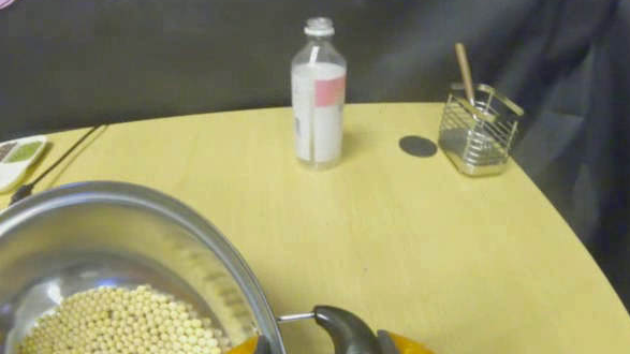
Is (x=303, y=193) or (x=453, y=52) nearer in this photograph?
(x=303, y=193)

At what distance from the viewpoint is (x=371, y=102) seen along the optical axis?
59.5cm

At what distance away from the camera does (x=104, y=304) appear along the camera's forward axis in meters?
0.193

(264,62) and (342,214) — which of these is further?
(264,62)

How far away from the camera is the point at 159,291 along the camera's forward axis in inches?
7.92

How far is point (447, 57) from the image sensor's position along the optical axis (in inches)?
21.32

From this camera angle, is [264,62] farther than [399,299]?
Yes

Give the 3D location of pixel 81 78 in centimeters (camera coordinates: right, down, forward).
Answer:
(-40.3, -19.7, 47.4)

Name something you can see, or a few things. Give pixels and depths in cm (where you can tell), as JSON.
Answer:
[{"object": "bottle", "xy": [318, 107], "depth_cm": 38.5}, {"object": "wire holder", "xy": [479, 131]}]

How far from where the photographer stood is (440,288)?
291 millimetres

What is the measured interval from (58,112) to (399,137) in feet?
2.012

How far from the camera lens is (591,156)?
614mm

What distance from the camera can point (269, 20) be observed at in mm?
468

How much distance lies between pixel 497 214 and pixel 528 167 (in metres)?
0.458

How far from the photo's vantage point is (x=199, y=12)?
440 millimetres

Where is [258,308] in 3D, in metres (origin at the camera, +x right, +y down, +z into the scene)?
(-0.025, 0.064, 0.137)

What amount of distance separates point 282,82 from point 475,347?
0.496 meters

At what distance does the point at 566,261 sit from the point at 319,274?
0.930 ft
